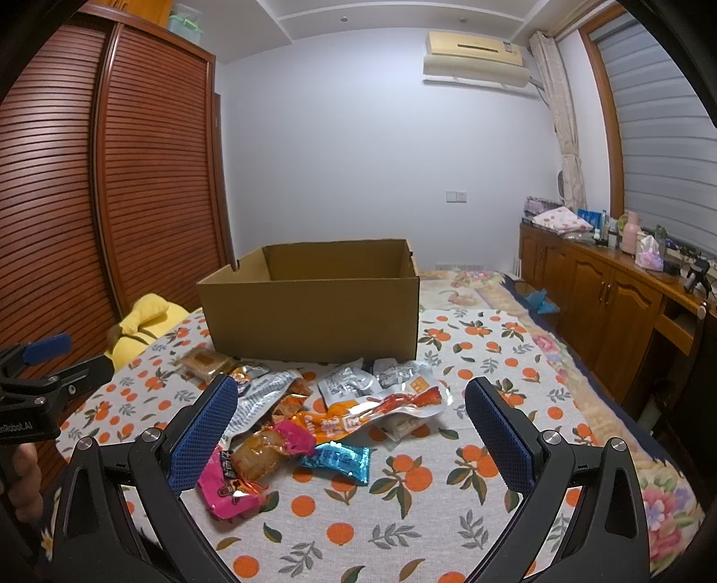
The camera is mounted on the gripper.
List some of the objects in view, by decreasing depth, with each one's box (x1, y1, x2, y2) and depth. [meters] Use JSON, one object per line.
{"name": "yellow plush toy", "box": [105, 294, 189, 371], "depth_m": 0.641}
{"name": "brown cardboard box", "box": [198, 239, 419, 363], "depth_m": 0.329}
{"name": "orange snack packet", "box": [292, 400, 371, 445], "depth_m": 0.244}
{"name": "pink snack packet", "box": [273, 420, 316, 455], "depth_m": 0.217}
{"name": "blue snack packet", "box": [299, 441, 371, 486], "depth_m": 0.207}
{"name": "pink snack packet", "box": [198, 447, 264, 519], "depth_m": 0.161}

